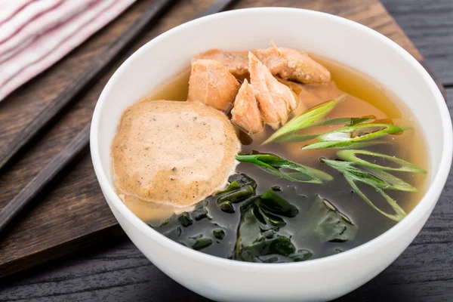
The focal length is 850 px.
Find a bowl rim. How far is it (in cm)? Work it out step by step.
Position in the image: (280, 267)
Opposite edges: (93, 155), (452, 152)
Span in pixels = √((452 - 93)² + (155 - 152)²) = 359 px
True span ≈ 13.5 cm
Depth = focal length × true span / span in pixels = 850 × 13.5 / 359 = 32.0 cm
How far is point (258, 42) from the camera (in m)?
0.419
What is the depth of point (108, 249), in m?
0.391
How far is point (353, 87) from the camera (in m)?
0.407
